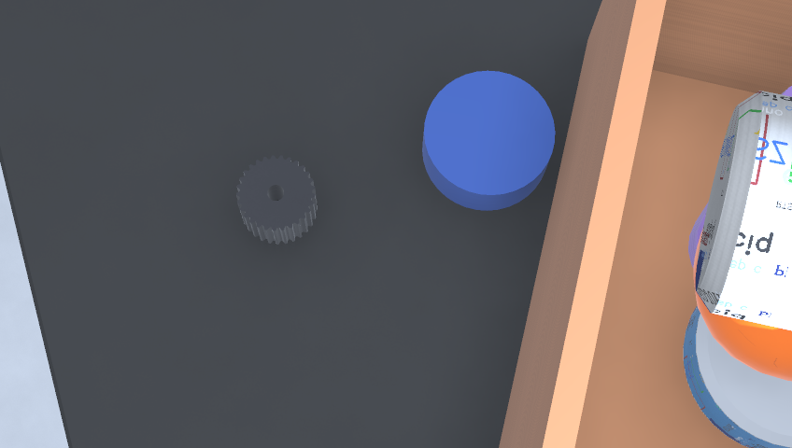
Calculate the distance from the cylinder at (487, 140) to the surface at (356, 417).
0.136 m
Could you estimate how far the cylinder at (487, 140) is from the camera?
0.650 m
Distance between the surface at (582, 35) and the gear at (271, 189) please
0.167 m
The surface at (594, 378) — depth?
0.645 m
What's the distance to the gear at (271, 189) from the camera position?
0.648 m
Work out how far the surface at (582, 35) is from the camera's viewpoint.
0.691 m
Can you tell how far the surface at (356, 417) is from the camera?
0.642 m
